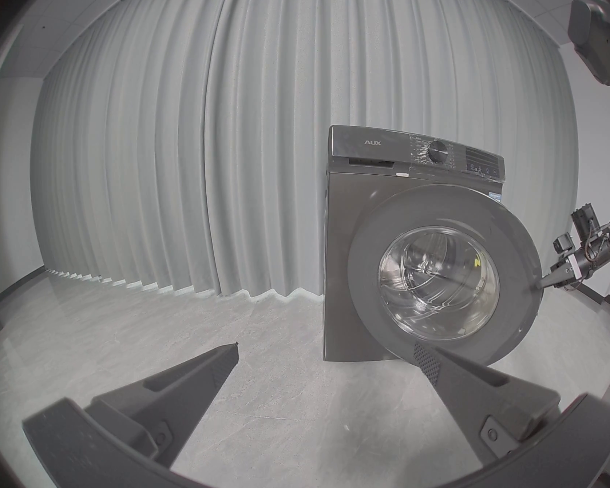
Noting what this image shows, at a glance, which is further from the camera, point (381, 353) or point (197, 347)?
point (197, 347)

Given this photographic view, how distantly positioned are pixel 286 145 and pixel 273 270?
2.351 ft

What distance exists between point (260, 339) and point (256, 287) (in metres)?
0.387

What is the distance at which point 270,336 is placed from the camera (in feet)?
2.810

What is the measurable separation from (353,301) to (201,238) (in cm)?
96.2

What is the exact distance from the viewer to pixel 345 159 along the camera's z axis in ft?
1.480

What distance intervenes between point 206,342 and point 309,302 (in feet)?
2.011

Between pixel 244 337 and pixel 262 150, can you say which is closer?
pixel 244 337

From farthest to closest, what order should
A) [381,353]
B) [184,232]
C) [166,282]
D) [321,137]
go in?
[166,282], [184,232], [321,137], [381,353]

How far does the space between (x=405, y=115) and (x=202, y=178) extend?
1.166 m

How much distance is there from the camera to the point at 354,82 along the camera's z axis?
2.528 feet

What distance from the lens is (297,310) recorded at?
3.433 ft

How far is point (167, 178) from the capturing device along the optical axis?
98.9 centimetres

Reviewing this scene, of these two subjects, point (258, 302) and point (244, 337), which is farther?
point (258, 302)

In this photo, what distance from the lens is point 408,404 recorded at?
1.539 ft

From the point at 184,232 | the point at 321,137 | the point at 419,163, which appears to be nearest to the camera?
the point at 419,163

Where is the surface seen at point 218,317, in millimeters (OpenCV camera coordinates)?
(-495, 409, 981)

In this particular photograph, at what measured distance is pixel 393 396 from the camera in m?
0.510

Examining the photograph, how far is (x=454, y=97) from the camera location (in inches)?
28.72

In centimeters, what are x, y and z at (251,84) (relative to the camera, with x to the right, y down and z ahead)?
(-30.2, -85.1, 82.1)

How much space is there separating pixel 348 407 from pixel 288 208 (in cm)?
95.1

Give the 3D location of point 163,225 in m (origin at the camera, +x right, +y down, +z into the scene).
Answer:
(-0.901, -0.120, 1.059)

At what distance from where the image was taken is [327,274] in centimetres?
55.6
